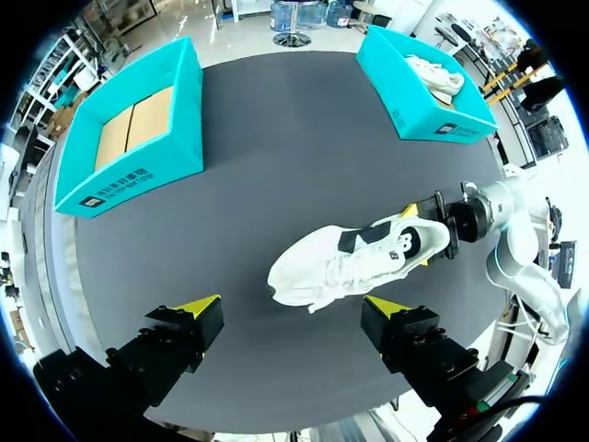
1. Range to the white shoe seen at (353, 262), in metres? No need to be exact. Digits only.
0.24
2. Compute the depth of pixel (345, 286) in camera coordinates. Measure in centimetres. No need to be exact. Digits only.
24
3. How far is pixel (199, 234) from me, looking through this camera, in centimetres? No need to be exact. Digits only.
32
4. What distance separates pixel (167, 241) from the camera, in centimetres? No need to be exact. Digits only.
31
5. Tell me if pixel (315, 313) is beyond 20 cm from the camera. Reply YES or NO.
YES
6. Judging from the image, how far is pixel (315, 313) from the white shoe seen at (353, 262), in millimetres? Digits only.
136
